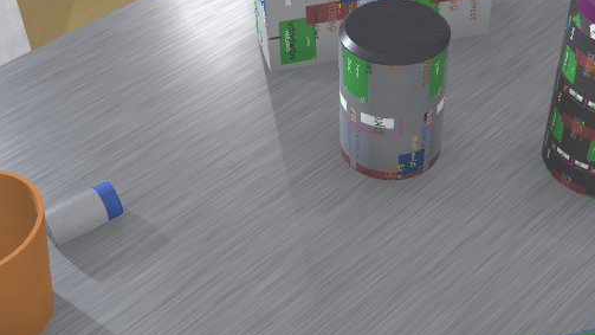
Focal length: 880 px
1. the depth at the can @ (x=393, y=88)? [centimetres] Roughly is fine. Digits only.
57
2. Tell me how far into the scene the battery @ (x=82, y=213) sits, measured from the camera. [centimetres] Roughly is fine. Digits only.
59
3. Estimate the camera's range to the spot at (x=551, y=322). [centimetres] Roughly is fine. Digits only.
54
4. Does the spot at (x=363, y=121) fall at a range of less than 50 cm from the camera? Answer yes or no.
No.
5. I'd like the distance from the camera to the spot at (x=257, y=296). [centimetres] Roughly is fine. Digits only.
56
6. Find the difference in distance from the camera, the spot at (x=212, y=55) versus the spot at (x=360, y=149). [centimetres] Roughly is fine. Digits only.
13
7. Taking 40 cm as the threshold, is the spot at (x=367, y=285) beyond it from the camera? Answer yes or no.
Yes.
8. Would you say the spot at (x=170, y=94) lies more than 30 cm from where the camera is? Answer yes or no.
Yes.
